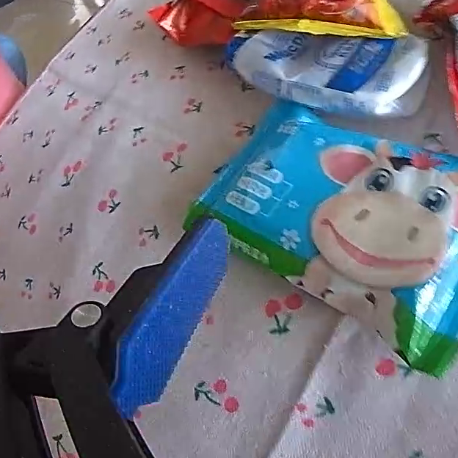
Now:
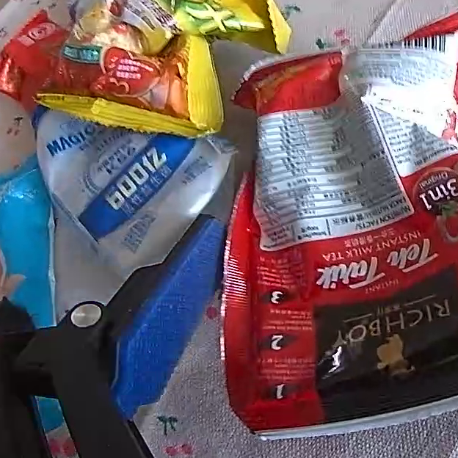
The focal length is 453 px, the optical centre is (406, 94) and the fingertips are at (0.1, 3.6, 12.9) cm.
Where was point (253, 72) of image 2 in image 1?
[431, 0]
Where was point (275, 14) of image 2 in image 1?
out of view
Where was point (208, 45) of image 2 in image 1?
out of view
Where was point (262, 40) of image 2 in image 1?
out of view
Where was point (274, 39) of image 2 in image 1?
out of view
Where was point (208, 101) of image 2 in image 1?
[393, 21]
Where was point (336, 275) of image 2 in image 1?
out of view
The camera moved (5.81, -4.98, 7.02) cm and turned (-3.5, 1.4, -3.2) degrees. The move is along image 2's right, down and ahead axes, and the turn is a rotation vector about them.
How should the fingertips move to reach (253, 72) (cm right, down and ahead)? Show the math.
In image 1: (431, 0)
Lens distortion: small
Corrected for the turn = (431, 0) rotated by (3.5, -1.4, 3.2) degrees = (426, -28)
Parallax in x = 426 - 253 = 173 px
Pixels from centre = 426 - 406 = 20 px
Depth = (focal length * move right - pixels from centre * move ahead) / parallax = (453 * 5.81 - 20 * 7.02) / 173 = (2631.93 - 140.4) / 173 = 2491.53 / 173 = 14.4 cm
Right of the camera: about -5.1 cm
Down from the camera: about -0.7 cm
From the fingertips = (right, down, depth) - fingertips = (-5.1, -0.7, 14.4) - (0.1, 3.6, 12.9) = (-5.2, -4.3, 1.5) cm
If I closed now, would that point be between the fingertips? no
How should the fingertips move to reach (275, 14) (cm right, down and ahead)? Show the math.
In image 1: out of view, so can't triangulate
Depth: about 15.6 cm
Right of the camera: about -4.7 cm
Down from the camera: about -2.9 cm
From the fingertips = (right, down, depth) - fingertips = (-4.7, -2.9, 15.6) - (0.1, 3.6, 12.9) = (-4.8, -6.5, 2.7) cm
If I closed now, would that point be between the fingertips? no
